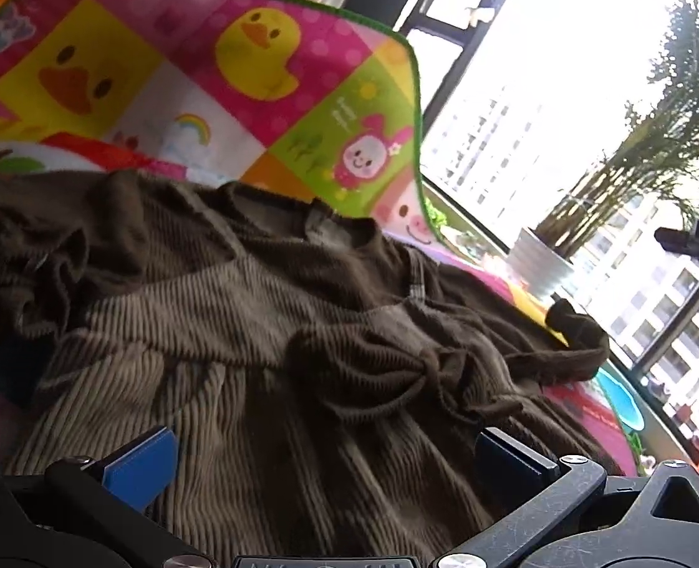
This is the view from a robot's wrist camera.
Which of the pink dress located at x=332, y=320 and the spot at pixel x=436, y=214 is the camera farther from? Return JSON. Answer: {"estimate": null}
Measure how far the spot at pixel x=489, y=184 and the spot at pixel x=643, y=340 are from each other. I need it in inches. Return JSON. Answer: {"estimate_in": 49.4}
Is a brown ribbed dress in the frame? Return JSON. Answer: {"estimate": true}
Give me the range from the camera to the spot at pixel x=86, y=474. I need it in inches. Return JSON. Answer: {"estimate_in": 3.1}
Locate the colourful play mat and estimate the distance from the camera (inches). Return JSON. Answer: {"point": [173, 62], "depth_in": 20.3}
